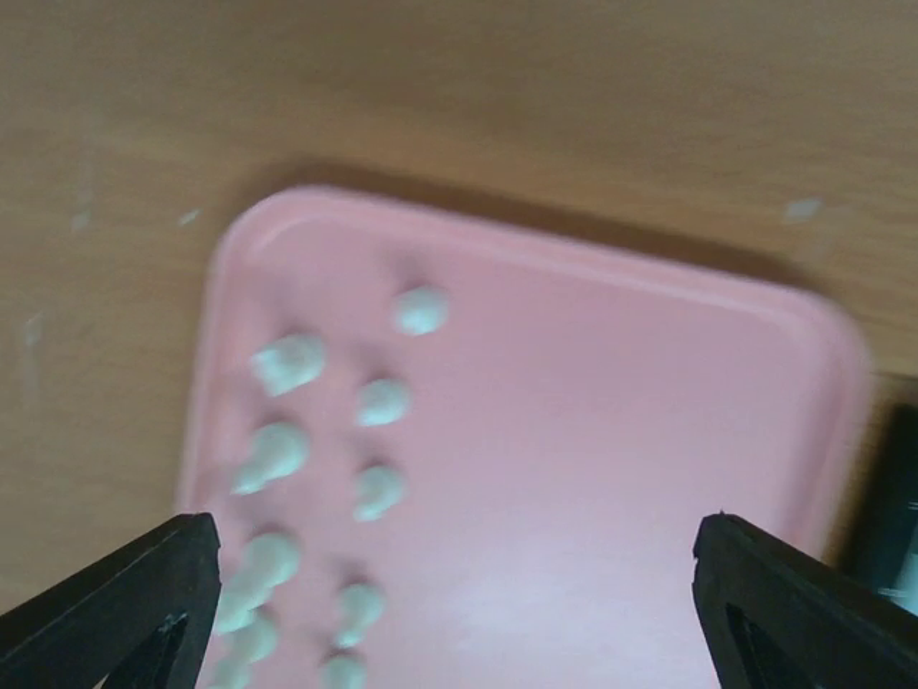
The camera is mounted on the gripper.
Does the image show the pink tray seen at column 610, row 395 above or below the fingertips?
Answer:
Above.
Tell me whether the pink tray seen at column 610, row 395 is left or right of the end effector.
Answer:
Right.
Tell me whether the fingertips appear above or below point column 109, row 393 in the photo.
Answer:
Below.
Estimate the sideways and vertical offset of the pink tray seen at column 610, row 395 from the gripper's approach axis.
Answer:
54 mm to the right, then 27 mm down.
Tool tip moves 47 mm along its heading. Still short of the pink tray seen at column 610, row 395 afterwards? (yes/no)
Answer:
Yes.
